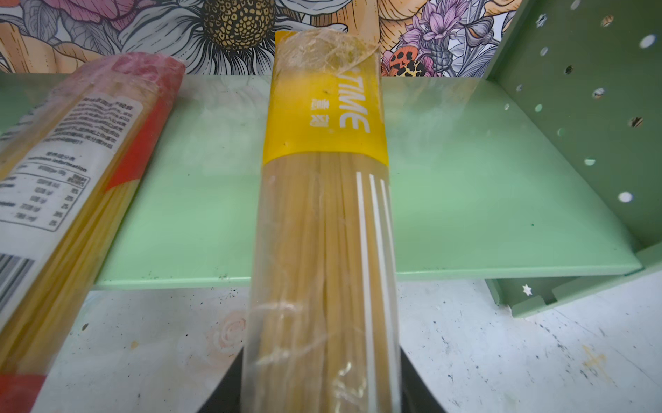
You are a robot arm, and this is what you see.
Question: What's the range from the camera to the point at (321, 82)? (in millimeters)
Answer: 121 mm.

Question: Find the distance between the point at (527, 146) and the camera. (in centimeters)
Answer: 19.1 cm.

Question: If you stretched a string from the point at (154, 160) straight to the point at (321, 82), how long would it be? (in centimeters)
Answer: 12.9 cm.

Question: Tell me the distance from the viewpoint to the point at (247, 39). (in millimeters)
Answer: 342 mm.

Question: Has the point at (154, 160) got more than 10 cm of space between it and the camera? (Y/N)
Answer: Y.

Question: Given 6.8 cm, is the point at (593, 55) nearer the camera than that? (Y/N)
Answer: N.

